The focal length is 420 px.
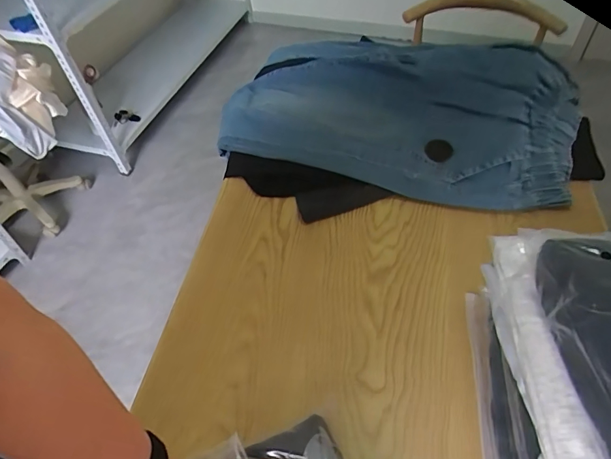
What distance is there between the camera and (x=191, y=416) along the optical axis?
0.47m

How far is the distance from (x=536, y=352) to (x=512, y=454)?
13.5 centimetres

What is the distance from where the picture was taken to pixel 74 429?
0.28 metres

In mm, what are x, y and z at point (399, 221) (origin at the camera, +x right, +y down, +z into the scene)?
(143, -13, 632)

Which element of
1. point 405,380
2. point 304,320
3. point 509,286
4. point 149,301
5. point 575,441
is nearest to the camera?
point 575,441

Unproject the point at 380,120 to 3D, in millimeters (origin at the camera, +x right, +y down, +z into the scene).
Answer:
(132, -190, 730)

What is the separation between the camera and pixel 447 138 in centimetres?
69.9

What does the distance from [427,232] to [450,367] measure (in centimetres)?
20.7

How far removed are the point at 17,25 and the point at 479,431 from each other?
1.67m

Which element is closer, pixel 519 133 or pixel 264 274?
pixel 264 274

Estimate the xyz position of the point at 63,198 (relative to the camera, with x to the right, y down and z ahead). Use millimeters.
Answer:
(-968, -123, 1717)

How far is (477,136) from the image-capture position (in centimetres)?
70.0

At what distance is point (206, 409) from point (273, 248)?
23.3 centimetres

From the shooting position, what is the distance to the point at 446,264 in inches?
23.28

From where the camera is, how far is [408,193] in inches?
26.11

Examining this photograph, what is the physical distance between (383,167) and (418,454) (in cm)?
41.8

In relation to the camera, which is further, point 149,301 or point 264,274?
point 149,301

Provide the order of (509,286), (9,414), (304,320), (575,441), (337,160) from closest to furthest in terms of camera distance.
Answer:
(9,414), (575,441), (509,286), (304,320), (337,160)

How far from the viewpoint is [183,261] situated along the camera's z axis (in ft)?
4.83

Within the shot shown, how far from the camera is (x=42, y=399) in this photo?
10.26 inches

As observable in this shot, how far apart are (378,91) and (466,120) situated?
0.17 m

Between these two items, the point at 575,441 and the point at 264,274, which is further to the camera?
the point at 264,274

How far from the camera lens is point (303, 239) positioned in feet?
2.04
